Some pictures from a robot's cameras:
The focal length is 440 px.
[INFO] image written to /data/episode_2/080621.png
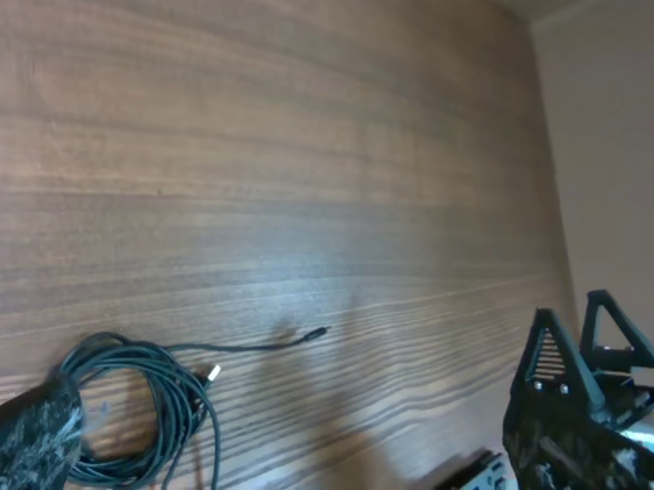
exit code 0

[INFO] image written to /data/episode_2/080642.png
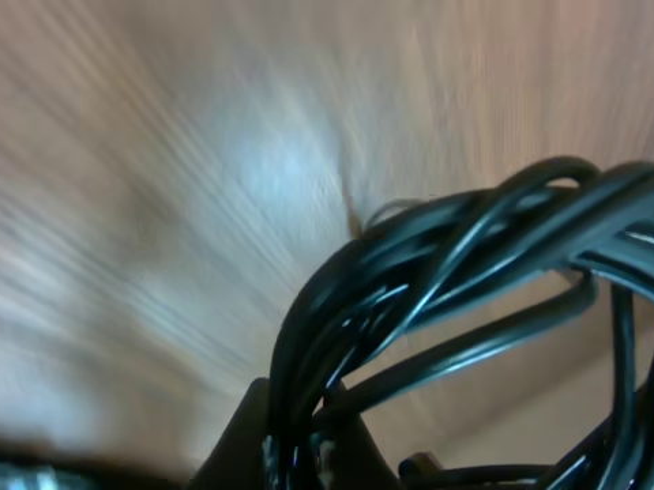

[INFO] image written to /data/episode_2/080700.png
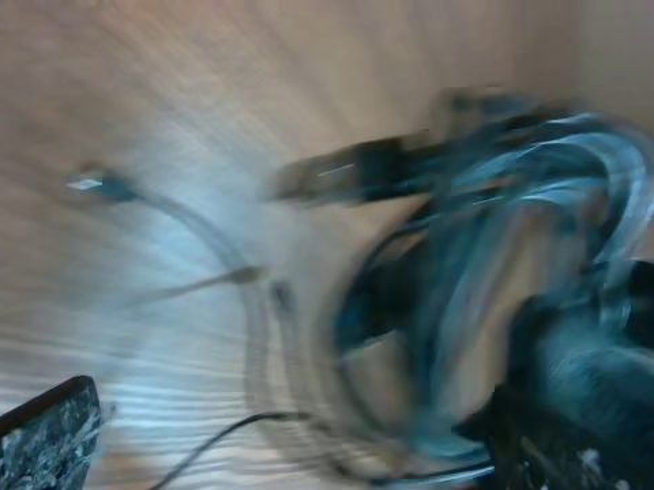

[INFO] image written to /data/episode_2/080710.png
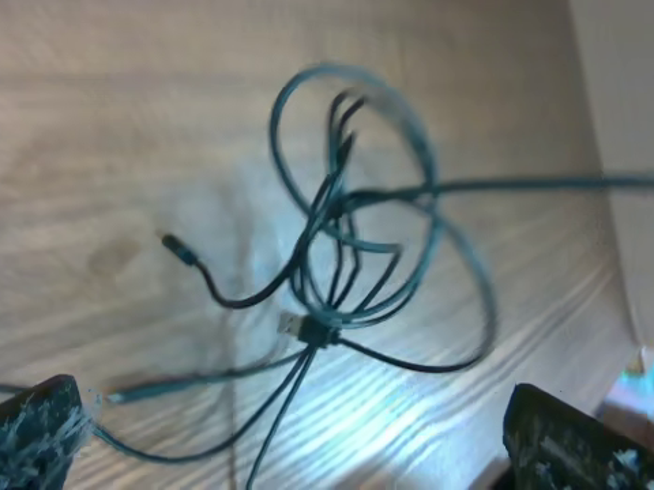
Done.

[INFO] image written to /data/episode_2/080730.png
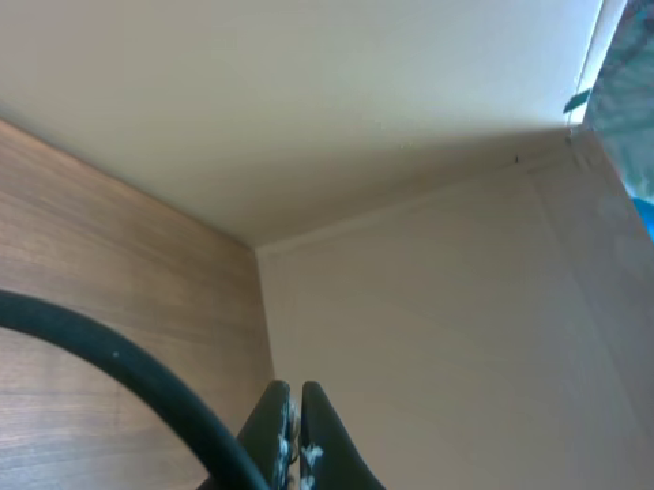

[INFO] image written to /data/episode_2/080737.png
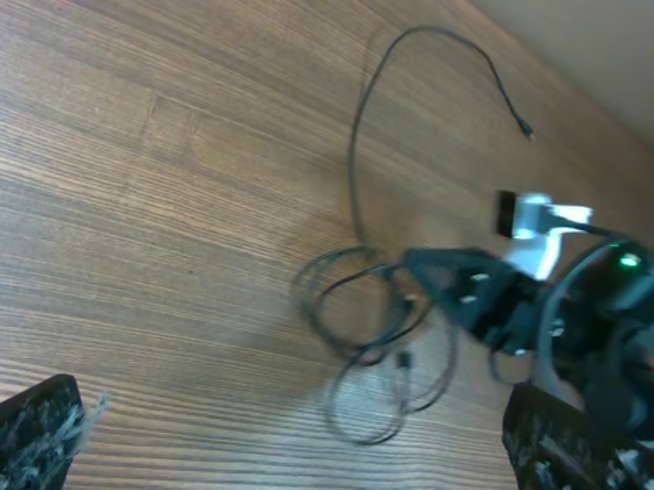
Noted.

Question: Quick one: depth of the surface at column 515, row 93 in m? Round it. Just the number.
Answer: 0.60

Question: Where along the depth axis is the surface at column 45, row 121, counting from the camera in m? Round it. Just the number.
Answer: 0.30

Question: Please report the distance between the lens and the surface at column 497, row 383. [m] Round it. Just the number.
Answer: 0.55

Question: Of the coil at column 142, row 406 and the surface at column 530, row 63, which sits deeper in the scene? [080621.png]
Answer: surface at column 530, row 63

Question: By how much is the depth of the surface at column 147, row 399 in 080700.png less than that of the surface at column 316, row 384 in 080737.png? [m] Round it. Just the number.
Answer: 0.13

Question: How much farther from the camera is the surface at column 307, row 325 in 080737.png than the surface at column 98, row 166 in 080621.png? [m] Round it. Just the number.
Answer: 0.10

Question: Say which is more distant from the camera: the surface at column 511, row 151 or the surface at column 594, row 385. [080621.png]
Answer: surface at column 511, row 151

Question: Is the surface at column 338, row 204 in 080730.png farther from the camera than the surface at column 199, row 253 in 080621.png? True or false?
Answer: True

